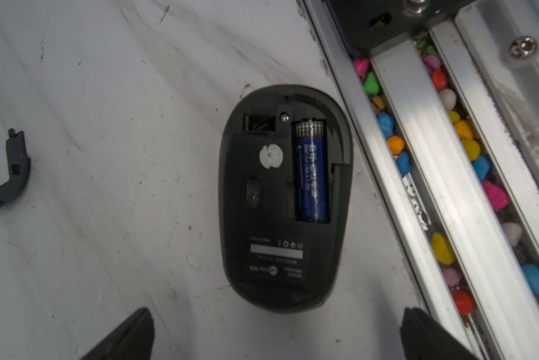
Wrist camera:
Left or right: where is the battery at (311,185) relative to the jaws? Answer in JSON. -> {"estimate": "right"}
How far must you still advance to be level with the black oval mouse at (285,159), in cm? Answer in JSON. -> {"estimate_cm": 4.1}
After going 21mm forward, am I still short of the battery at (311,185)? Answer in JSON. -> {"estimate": true}
